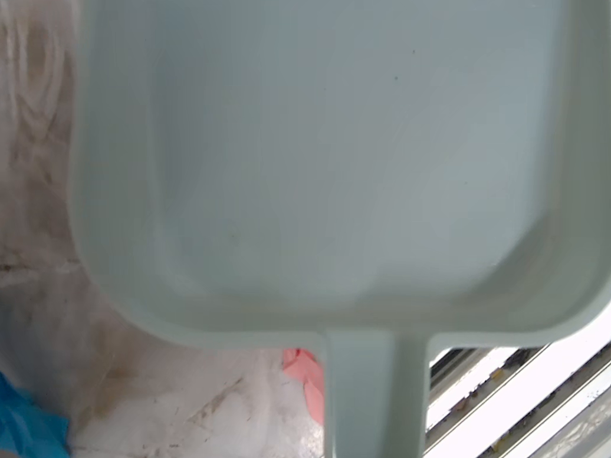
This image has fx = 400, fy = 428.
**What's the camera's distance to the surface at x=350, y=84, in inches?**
4.3

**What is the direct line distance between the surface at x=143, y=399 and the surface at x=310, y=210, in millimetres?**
167

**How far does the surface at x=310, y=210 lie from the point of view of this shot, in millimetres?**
105

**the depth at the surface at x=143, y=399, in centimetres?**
21.8

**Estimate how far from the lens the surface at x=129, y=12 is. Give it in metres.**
0.106

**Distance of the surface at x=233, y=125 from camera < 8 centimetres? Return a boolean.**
False

